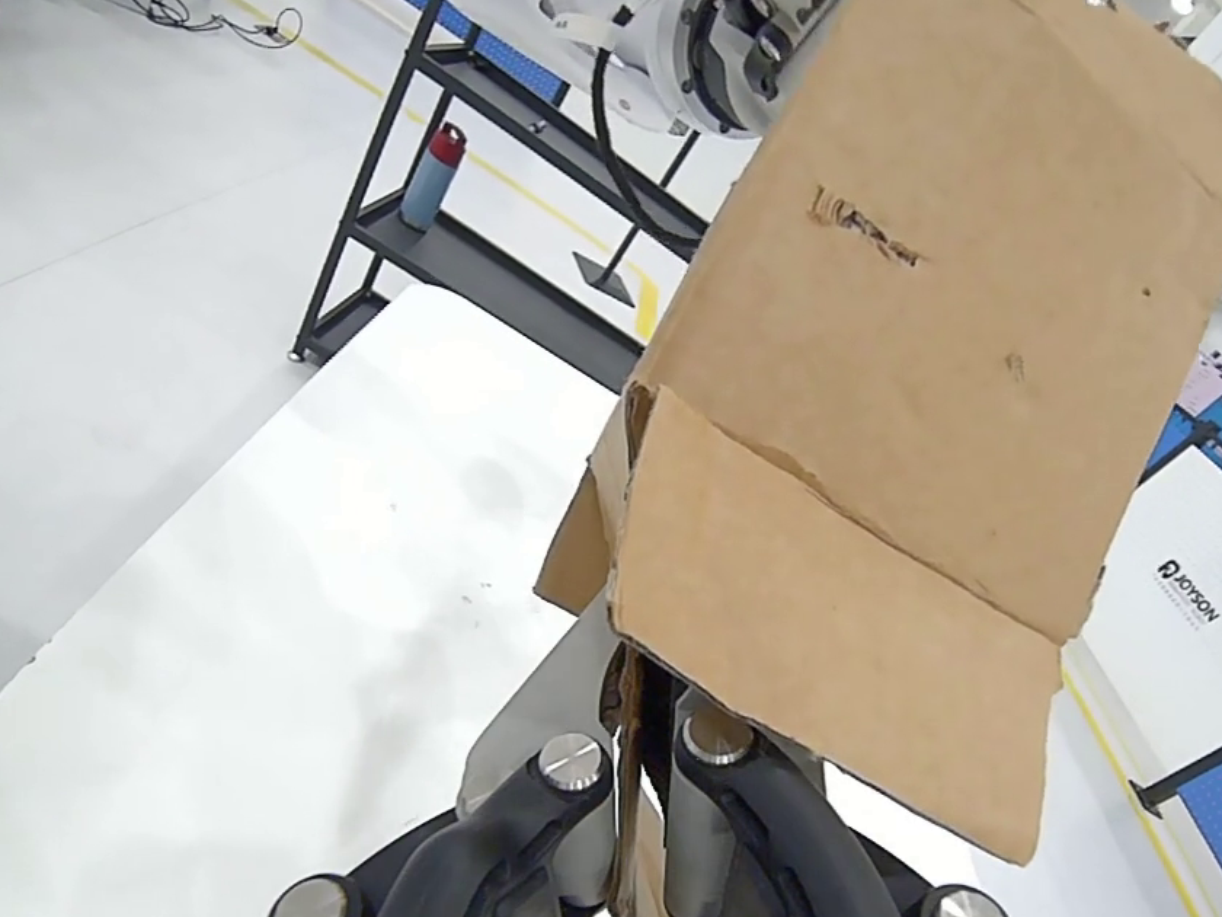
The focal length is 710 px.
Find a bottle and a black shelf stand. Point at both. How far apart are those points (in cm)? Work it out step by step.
Bottle: at (422, 200), depth ~ 130.7 cm
Black shelf stand: at (454, 258), depth ~ 133.4 cm
Offset in the image plane ~ 11.3 cm
Depth offset = 133.4 - 130.7 = 2.7 cm
Distance = sqrt(offset in the image plane**2 + depth offset**2) = sqrt(11.3**2 + 2.7**2) = 11.6 cm
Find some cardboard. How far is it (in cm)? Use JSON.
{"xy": [880, 434], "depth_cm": 9.2}
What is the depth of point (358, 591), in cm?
36.9
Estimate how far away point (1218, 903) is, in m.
2.308
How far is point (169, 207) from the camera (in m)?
1.373
